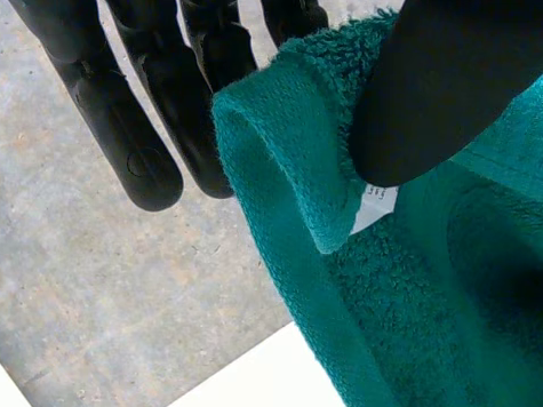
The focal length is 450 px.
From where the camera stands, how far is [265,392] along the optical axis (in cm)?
50.6

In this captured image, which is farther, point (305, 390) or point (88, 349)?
point (88, 349)

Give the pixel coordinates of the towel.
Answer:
[296,153]

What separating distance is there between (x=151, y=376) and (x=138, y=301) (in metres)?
0.11

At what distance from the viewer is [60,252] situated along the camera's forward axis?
0.60 meters

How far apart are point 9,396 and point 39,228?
0.698 ft

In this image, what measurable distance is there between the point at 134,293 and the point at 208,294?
10.3cm

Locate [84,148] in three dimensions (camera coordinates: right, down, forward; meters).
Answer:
(-0.254, -0.075, 0.607)

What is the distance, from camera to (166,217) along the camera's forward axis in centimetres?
63.0

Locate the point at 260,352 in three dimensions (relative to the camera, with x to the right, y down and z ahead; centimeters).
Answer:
(-1.6, 20.7, 62.4)

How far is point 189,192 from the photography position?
63.5cm

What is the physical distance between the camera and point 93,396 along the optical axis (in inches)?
24.24

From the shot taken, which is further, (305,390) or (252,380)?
(252,380)

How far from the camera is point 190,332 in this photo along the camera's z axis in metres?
0.64

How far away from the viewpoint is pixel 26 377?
1.963ft

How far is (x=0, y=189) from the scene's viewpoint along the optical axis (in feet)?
1.93

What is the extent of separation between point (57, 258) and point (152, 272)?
12.6cm

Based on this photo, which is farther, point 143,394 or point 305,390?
point 143,394
